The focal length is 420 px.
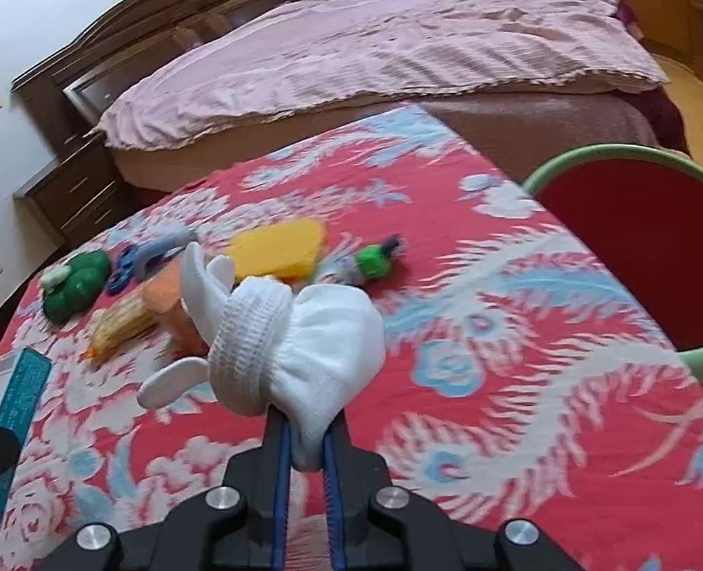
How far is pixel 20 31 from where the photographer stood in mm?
1295

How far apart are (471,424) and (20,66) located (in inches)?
90.63

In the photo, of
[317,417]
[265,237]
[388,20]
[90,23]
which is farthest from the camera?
[90,23]

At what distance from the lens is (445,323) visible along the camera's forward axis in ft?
0.741

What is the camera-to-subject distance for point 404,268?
26.8 cm

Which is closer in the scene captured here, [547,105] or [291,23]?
[547,105]

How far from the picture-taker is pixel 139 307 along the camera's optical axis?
0.947 ft

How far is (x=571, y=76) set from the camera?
1.928ft

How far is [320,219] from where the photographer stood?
0.341m

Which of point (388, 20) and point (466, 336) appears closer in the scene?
point (466, 336)

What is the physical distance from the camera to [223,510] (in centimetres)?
7.0

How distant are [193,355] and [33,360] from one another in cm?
11.8

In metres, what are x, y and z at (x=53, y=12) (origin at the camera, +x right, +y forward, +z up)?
(-1.430, 1.398, 1.431)

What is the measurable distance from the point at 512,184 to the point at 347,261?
14.8 centimetres

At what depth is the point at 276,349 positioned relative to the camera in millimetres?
113

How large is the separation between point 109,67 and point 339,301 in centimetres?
226.8

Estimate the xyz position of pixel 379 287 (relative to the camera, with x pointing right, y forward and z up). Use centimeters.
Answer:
(1.7, 26.1, -0.1)

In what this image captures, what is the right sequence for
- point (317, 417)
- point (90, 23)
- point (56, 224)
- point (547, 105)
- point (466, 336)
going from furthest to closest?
1. point (90, 23)
2. point (56, 224)
3. point (547, 105)
4. point (466, 336)
5. point (317, 417)

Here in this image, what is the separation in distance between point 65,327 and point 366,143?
362mm

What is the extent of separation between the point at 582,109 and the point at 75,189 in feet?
5.922

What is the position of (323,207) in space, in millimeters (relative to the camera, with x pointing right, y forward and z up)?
(-23, 353, 66)

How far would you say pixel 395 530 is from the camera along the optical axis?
0.072 metres

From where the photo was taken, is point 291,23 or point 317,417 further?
point 291,23
